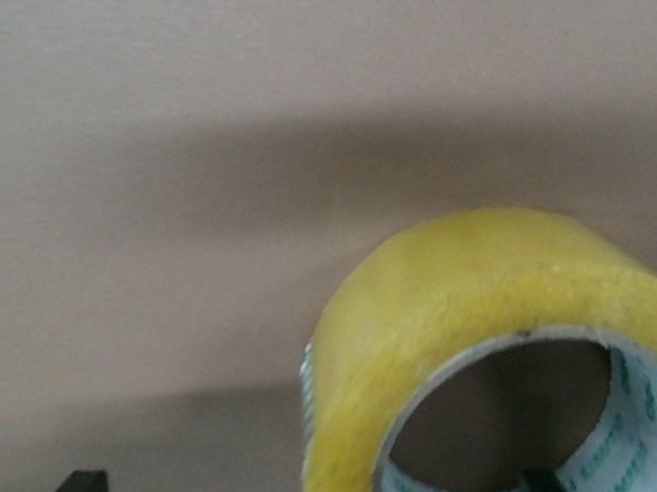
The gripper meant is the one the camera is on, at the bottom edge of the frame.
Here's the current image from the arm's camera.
How far left or right of the fingertips is the tape near (499,304)? Answer in mm.
Answer: 38 millimeters to the right.
How far is the tape near (499,304) from where the picture was taken? Answer in mm.
Answer: About 135 millimeters.
